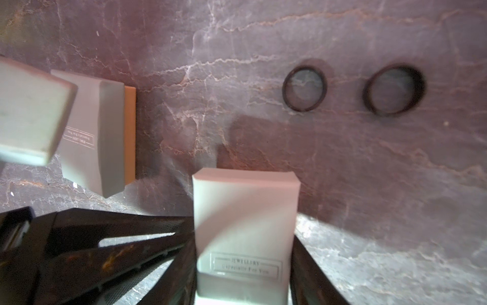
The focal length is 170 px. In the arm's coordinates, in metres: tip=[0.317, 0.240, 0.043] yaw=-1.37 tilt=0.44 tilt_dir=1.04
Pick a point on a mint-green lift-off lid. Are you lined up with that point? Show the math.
Mint-green lift-off lid: at (244, 211)
Spot straight below the gripper: (241, 246)
Gap right in the image ≈ 0.005 m
Gap up in the image ≈ 0.025 m
Image right, in the arm's axes = (cos(yaw), sin(yaw)) = (cos(-1.37), sin(-1.37)) = (0.199, -0.980)
Image up, in the arm's axes = (-sin(yaw), cos(yaw)) = (0.980, 0.199)
Move = gap right * image right + gap up * image up = 0.005 * (0.199, -0.980) + 0.025 * (0.980, 0.199) = (0.025, 0.000) m
Goal = tip + move = (0.317, 0.240) + (0.025, 0.000) = (0.342, 0.240) m
Distance to move = sqrt(0.025^2 + 0.000^2) = 0.025 m
Lined up (within 0.02 m)? 0.025 >= 0.02, so no
